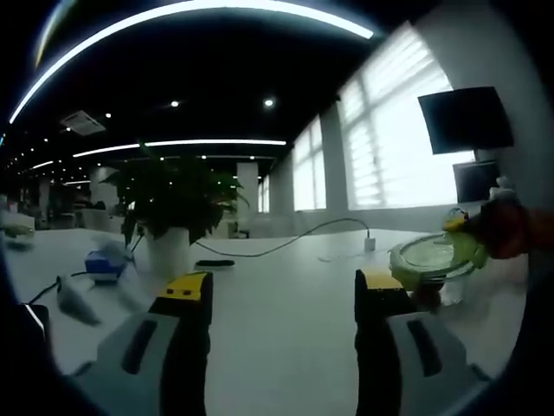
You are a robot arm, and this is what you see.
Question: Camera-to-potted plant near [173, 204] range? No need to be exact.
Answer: 13 in

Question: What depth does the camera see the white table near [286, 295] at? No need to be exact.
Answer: 12 in

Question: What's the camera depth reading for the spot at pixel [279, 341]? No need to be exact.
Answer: 7 in

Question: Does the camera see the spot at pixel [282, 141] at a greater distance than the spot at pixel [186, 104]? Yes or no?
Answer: yes

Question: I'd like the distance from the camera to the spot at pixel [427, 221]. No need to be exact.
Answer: 46 in

